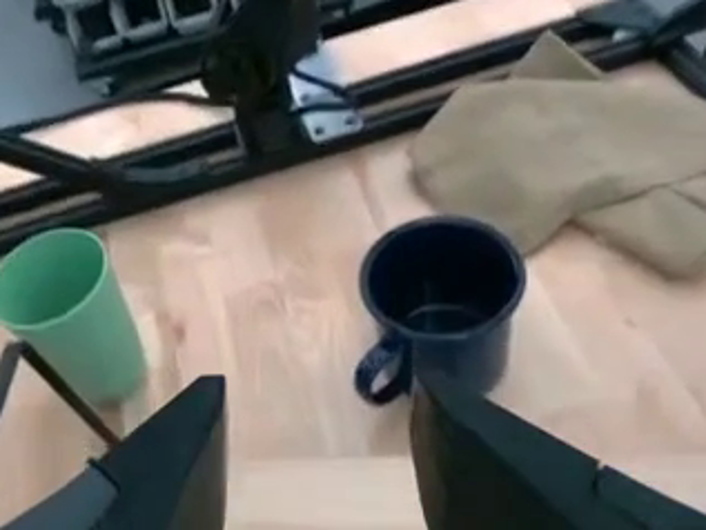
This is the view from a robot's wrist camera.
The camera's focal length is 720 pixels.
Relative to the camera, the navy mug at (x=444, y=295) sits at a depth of 20.8 in.
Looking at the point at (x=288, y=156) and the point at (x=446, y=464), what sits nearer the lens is the point at (x=446, y=464).
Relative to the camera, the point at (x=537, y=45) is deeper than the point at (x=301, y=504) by 10.2 in.
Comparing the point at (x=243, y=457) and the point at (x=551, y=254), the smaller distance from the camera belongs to the point at (x=243, y=457).
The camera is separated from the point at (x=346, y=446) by 19.3 in.
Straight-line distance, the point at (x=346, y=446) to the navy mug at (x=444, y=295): 5.1 in.
